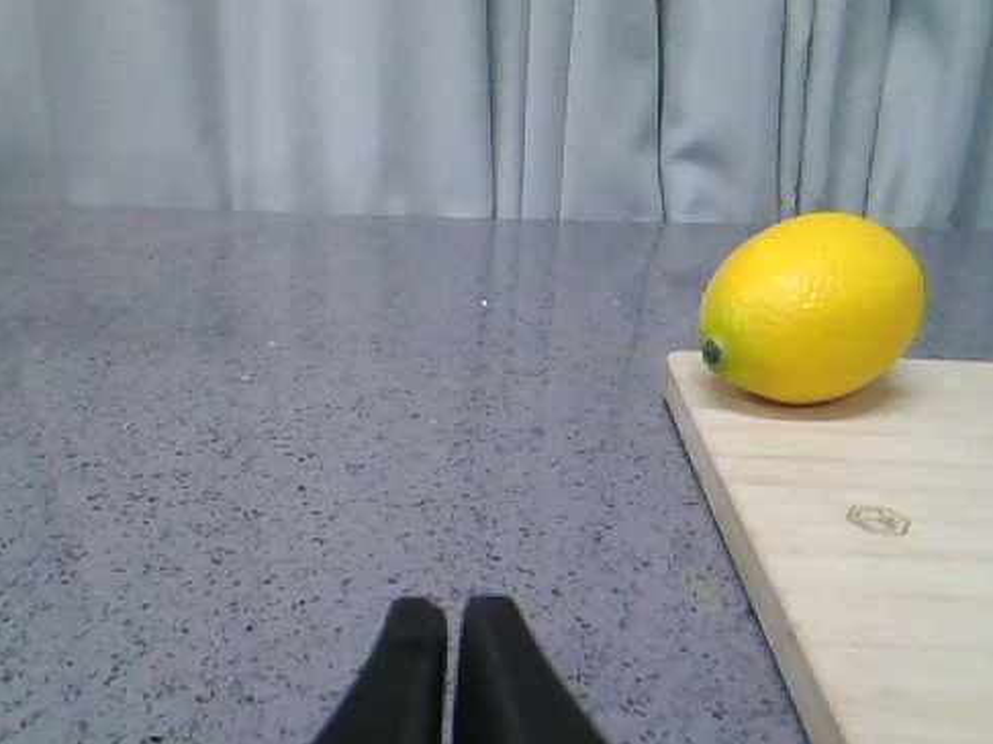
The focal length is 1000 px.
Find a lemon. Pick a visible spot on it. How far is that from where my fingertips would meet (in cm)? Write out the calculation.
Where the fingertips would meet: pixel (451, 668), depth ≈ 11.6 cm
Lemon: pixel (810, 311), depth ≈ 34.1 cm
Forward = object depth - fingertip depth = 34.1 - 11.6 = 22.5 cm
Right of the fingertips ≈ 12.0 cm
Down from the fingertips ≈ -5.7 cm
Distance = sqrt(forward^2 + right^2 + down^2) = sqrt(22.5^2 + 12.0^2 + (-5.7)^2) = 26.1 cm
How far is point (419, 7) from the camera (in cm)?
66.9
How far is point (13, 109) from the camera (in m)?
0.69
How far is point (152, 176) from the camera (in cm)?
71.3
